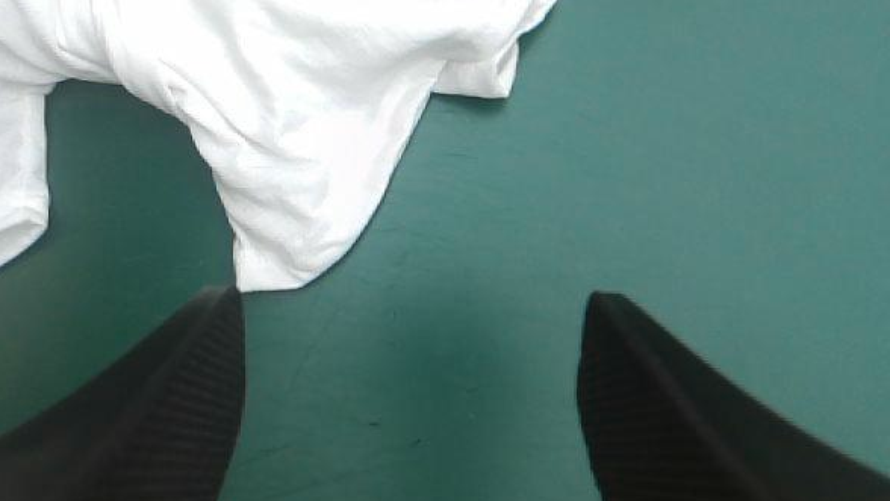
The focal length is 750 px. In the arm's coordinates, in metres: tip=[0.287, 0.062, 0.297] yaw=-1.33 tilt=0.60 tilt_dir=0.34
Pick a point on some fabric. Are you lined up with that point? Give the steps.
Fabric: at (300, 61)
Where the gripper would land if lowered straight down: (434, 335)
Gap right in the image: about -0.065 m
Gap up in the image: about 0.123 m
Image right, in the arm's axes = (cos(yaw), sin(yaw)) = (cos(-1.33), sin(-1.33)) = (0.238, -0.971)
Image up, in the arm's axes = (-sin(yaw), cos(yaw)) = (0.971, 0.238)
Move = gap right * image right + gap up * image up = -0.065 * (0.238, -0.971) + 0.123 * (0.971, 0.238) = (0.104, 0.092) m
Goal = tip + move = (0.287, 0.062) + (0.104, 0.092) = (0.391, 0.154) m
Distance to move = sqrt(0.104^2 + 0.092^2) = 0.139 m
Lined up (within 0.02 m)? 0.139 >= 0.02, so no
